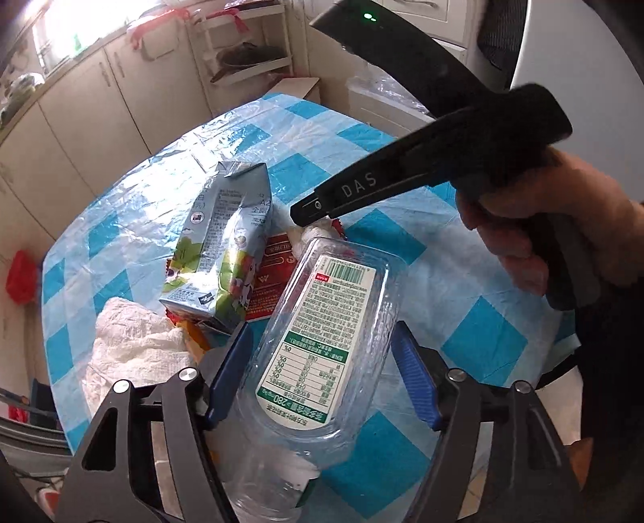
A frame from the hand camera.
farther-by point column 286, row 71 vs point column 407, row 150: 81.4 cm.
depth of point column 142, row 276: 18.6 cm.
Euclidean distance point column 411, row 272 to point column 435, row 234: 4.4 cm.
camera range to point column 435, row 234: 18.8 cm.
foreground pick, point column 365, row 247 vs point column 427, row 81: Point column 427, row 81.
